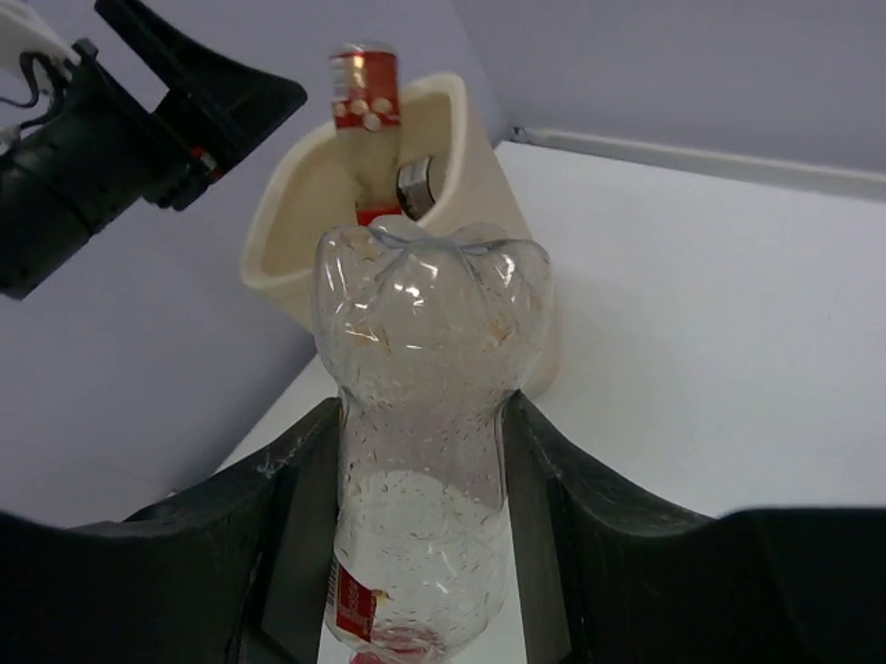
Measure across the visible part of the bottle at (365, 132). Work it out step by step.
True span ≈ 5.5 cm
Edges: (336, 134), (400, 131)
Apparent span = sqrt((400 - 336)^2 + (134 - 131)^2) = 64 px
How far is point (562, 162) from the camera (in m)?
0.743
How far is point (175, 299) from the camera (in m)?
0.648
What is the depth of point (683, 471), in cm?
44.7
